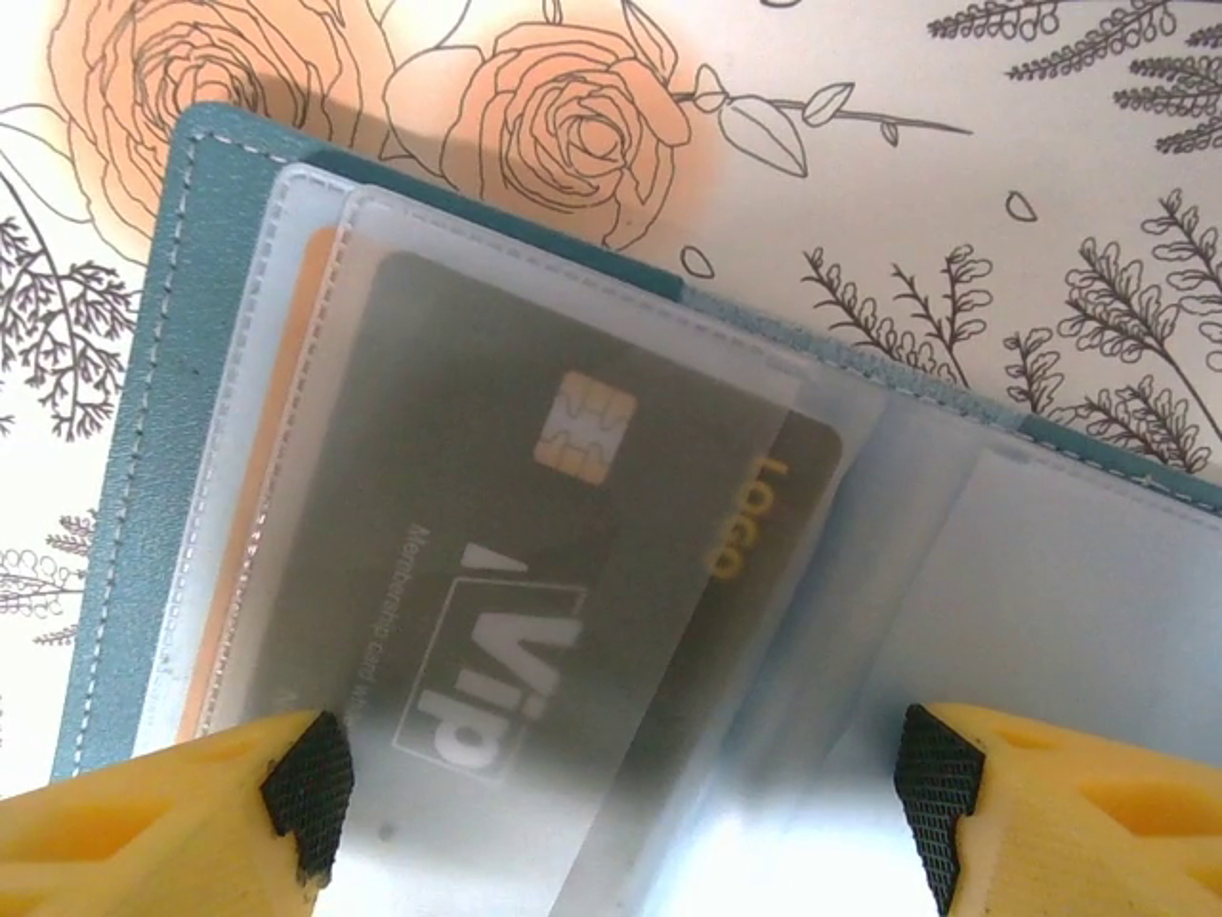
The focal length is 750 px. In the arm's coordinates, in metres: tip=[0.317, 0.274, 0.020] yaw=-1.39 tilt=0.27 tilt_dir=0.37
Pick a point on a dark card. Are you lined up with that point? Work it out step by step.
Dark card: pixel (556, 595)
Going straight down, the gripper lands at: (626, 742)
Error right in the picture ≈ -0.008 m
Error up in the picture ≈ 0.020 m
Picture right, in the arm's axes = (cos(yaw), sin(yaw)) = (cos(-1.39), sin(-1.39)) = (0.180, -0.984)
Picture up, in the arm's axes = (-sin(yaw), cos(yaw)) = (0.984, 0.180)
Move = error right × picture right + error up × picture up = -0.008 × (0.180, -0.984) + 0.020 × (0.984, 0.180) = (0.018, 0.011) m
New position = tip + move = (0.317, 0.274) + (0.018, 0.011) = (0.335, 0.285) m
Distance to move = √(0.018² + 0.011²) = 0.021 m
Lined up (within 0.02 m)? 0.021 ≥ 0.02, so no
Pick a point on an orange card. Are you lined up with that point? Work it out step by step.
Orange card: pixel (289, 365)
Going straight down, the gripper lands at: (626, 742)
Error right in the picture ≈ -0.037 m
Error up in the picture ≈ 0.047 m
Picture right, in the arm's axes = (cos(yaw), sin(yaw)) = (cos(-1.39), sin(-1.39)) = (0.180, -0.984)
Picture up, in the arm's axes = (-sin(yaw), cos(yaw)) = (0.984, 0.180)
Move = error right × picture right + error up × picture up = -0.037 × (0.180, -0.984) + 0.047 × (0.984, 0.180) = (0.040, 0.045) m
New position = tip + move = (0.317, 0.274) + (0.040, 0.045) = (0.357, 0.319) m
Distance to move = √(0.040² + 0.045²) = 0.060 m
Lined up (within 0.02 m)? 0.060 ≥ 0.02, so no
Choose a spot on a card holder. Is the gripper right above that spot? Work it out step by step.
Card holder: pixel (132, 440)
Going straight down, the gripper lands at: (626, 742)
Error right in the picture ≈ -0.059 m
Error up in the picture ≈ 0.038 m
Picture right, in the arm's axes = (cos(yaw), sin(yaw)) = (cos(-1.39), sin(-1.39)) = (0.180, -0.984)
Picture up, in the arm's axes = (-sin(yaw), cos(yaw)) = (0.984, 0.180)
Move = error right × picture right + error up × picture up = -0.059 × (0.180, -0.984) + 0.038 × (0.984, 0.180) = (0.027, 0.065) m
New position = tip + move = (0.317, 0.274) + (0.027, 0.065) = (0.344, 0.339) m
Distance to move = √(0.027² + 0.065²) = 0.070 m
Lined up (within 0.02 m)? 0.070 ≥ 0.02, so no
